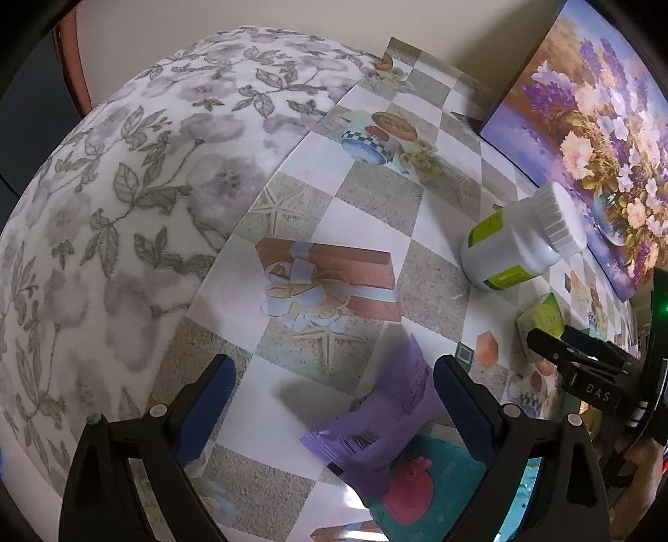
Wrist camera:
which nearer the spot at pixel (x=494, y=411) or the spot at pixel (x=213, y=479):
The spot at pixel (x=494, y=411)
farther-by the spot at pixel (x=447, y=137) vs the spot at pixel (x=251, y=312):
10.5 centimetres
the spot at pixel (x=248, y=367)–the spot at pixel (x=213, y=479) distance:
8.0 centimetres
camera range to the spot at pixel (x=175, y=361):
12.8 centimetres
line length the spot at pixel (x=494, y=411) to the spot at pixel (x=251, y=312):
13.4 centimetres
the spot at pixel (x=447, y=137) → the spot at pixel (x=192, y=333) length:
33.1 centimetres
